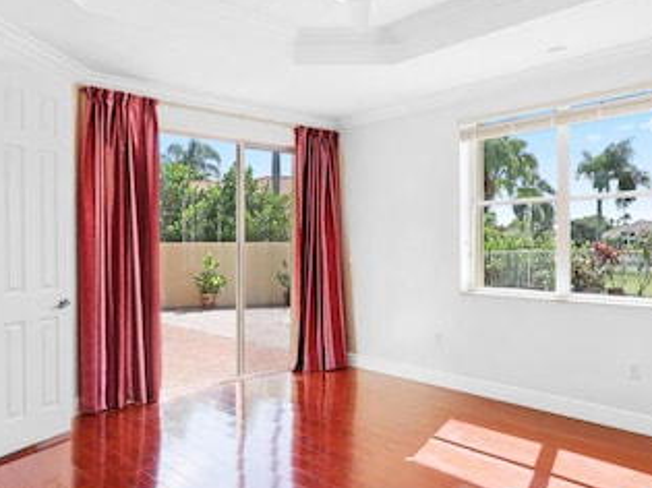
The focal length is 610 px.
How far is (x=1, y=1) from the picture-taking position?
11.3 ft

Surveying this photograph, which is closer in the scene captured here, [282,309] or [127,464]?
[127,464]

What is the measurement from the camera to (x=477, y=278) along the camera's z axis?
208 inches

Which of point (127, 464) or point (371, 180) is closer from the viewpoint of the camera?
point (127, 464)

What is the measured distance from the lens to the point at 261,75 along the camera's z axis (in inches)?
191

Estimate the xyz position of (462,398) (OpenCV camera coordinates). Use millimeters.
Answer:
(1155, 1282, 5013)

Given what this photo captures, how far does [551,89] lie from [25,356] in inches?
162

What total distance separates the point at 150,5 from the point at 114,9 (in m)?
0.21

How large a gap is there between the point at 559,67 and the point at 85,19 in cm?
317

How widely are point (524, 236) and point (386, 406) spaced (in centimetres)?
178

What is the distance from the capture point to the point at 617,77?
4.07 m

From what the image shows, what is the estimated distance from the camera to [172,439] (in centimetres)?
413

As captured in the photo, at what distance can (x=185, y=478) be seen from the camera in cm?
346

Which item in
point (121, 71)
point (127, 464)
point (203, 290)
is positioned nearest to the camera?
point (127, 464)

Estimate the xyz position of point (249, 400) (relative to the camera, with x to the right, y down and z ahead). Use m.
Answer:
(-0.60, 1.27, 5.08)

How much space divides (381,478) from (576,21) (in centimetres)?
289

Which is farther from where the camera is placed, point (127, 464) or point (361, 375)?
point (361, 375)

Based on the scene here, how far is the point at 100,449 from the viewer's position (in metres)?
4.00

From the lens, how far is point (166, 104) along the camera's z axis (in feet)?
17.5

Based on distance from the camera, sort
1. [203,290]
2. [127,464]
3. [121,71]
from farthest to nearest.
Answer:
[203,290], [121,71], [127,464]

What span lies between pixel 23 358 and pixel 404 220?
331 cm

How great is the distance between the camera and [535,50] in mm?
4023

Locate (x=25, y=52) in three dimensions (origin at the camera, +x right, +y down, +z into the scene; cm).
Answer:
(-190, -124, 411)
